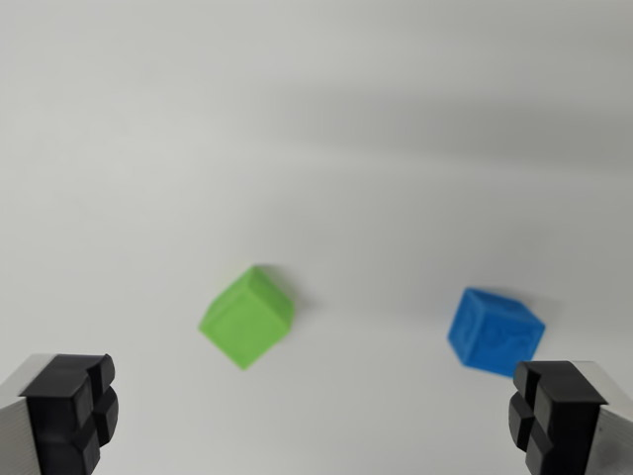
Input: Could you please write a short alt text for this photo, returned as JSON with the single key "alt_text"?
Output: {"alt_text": "Wrist camera view of two coloured blocks on a plain pale surface, with dark gripper fingers at the lower corners"}
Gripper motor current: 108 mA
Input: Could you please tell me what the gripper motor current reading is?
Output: 108 mA
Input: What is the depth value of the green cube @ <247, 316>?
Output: 16.1 in
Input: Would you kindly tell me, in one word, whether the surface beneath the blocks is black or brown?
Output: Grey
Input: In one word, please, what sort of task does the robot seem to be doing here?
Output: Manipulation
